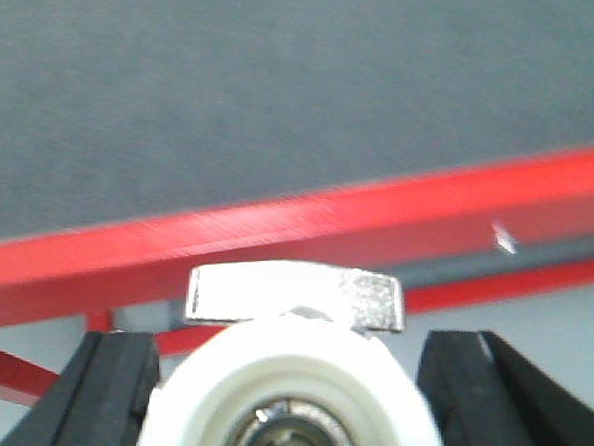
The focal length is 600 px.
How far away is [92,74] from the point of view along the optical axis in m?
0.498

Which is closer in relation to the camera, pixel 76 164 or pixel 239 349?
pixel 239 349

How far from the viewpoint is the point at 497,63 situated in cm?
49.5

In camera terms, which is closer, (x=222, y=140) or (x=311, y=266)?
(x=311, y=266)

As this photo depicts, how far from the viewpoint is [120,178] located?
0.442m

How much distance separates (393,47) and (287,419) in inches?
18.60

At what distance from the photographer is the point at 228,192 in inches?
15.85

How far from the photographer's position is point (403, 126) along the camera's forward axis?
0.462m

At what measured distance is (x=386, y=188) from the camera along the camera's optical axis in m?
0.397

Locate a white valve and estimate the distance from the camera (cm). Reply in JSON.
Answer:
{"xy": [287, 402], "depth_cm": 9.3}

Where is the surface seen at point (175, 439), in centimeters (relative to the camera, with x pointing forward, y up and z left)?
(8.4, -3.0, 1.7)

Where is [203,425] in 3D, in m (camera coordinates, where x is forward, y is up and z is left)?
(0.087, -0.029, 0.013)

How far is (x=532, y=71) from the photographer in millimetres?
472

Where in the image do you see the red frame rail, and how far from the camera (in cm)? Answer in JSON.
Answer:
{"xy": [301, 232], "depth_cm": 39.0}

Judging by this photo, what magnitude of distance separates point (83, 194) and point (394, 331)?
0.367 m

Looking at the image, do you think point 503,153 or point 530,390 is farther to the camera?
point 503,153

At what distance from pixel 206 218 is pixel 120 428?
31.1 centimetres

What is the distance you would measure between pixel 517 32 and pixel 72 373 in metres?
0.492

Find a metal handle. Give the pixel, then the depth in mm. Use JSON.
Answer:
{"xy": [292, 294], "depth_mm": 117}

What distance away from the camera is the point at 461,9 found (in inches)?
20.59
